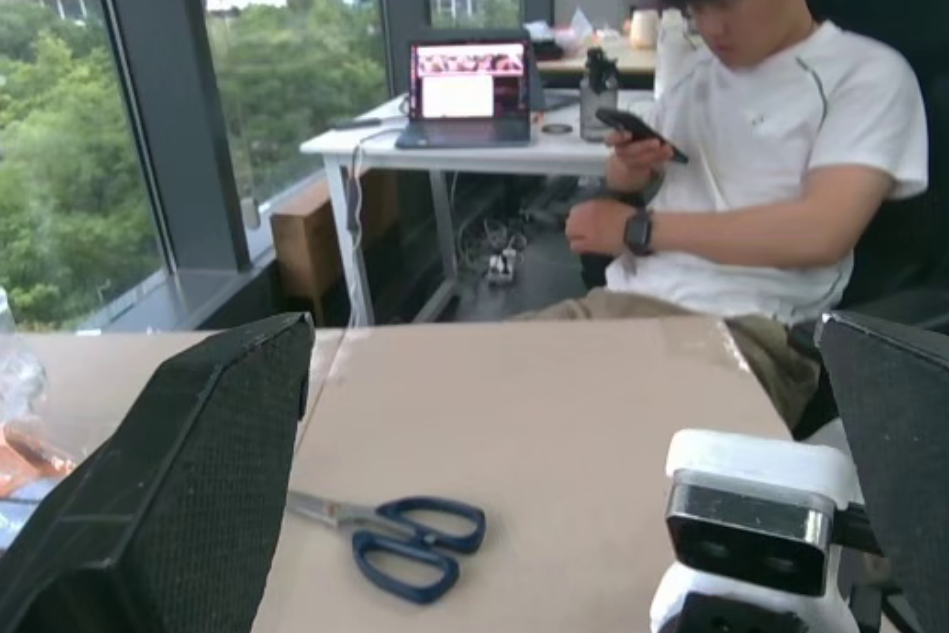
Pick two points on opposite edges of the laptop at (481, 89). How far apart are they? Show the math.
Actual span: about 25.9 cm
Edges: (410, 89), (529, 89)
Apparent span = 529 - 410 = 119 px
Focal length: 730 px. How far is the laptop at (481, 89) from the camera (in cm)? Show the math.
Depth = focal length * actual span / apparent span = 730 * 25.9 / 119 = 158.9 cm
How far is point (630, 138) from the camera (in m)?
1.029
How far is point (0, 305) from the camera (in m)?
0.550
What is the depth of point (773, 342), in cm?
92.8
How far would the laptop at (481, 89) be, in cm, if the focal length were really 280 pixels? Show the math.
Depth = focal length * actual span / apparent span = 280 * 25.9 / 119 = 60.9 cm
